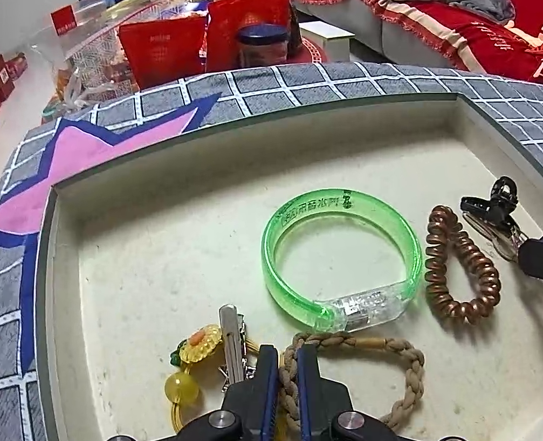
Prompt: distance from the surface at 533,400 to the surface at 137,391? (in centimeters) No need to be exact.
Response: 19 cm

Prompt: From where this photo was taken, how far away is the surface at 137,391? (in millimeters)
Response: 120 mm

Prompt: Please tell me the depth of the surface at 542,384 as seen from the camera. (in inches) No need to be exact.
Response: 4 in

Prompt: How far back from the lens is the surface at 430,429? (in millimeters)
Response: 104 mm

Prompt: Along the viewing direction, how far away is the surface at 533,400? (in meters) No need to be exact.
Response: 0.10 m

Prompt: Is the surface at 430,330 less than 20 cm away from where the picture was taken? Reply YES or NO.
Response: YES

